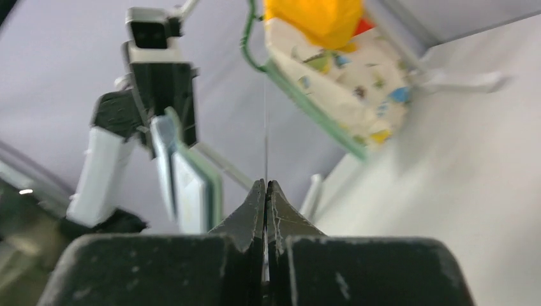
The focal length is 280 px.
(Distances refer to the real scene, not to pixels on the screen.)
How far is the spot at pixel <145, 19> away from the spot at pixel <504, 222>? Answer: Estimated: 483 millimetres.
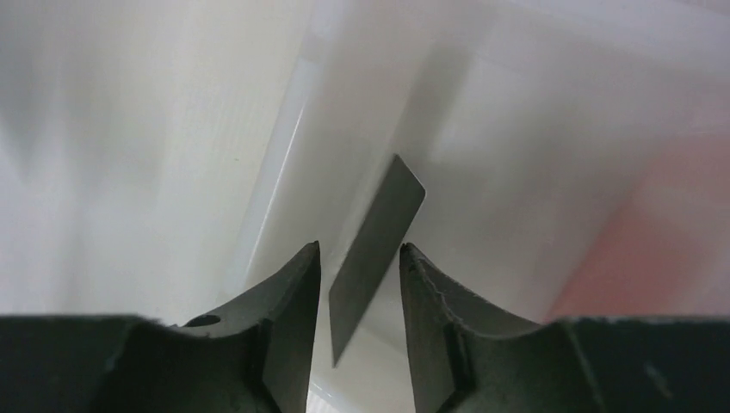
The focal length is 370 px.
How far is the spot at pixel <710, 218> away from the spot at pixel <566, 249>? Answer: Estimated: 48 millimetres.
